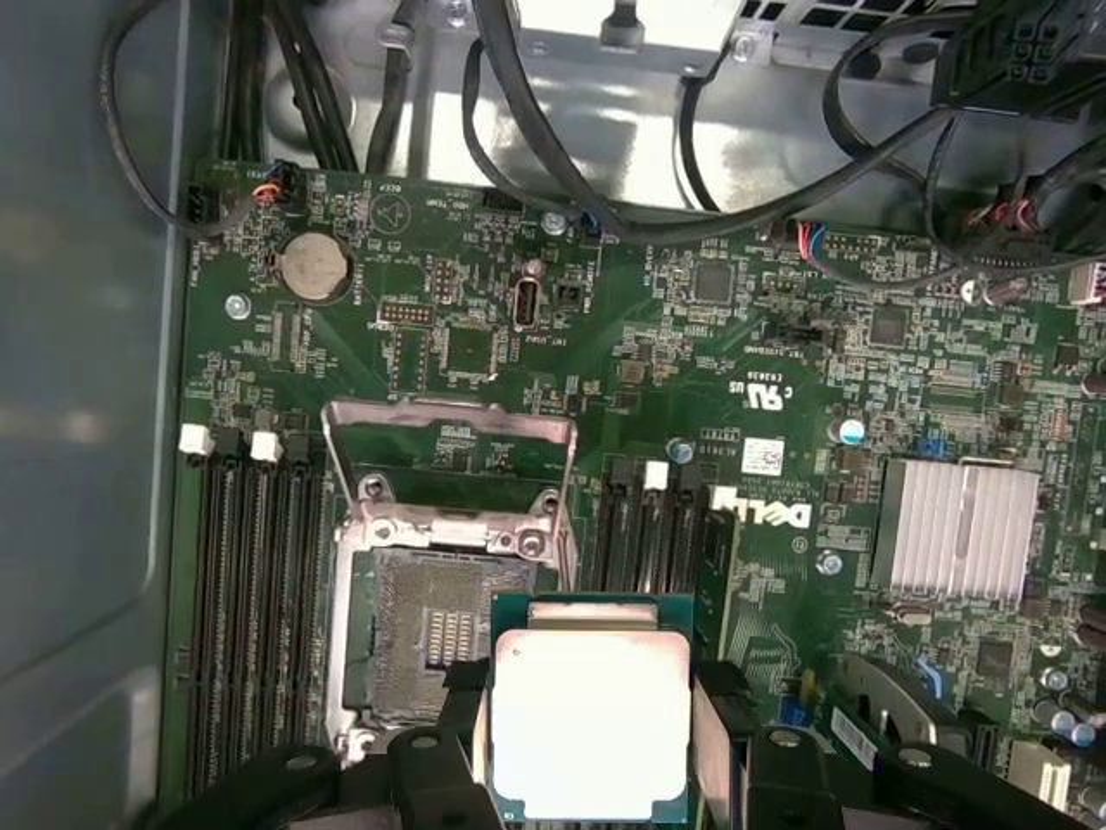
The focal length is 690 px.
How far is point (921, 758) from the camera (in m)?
0.099
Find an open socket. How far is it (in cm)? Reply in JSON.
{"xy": [429, 632], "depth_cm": 22.0}
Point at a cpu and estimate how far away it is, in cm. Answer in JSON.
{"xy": [588, 718], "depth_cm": 14.4}
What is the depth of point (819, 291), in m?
0.219
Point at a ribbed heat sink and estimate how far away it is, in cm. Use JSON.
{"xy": [959, 528], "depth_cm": 21.3}
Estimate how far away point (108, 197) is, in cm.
17.2
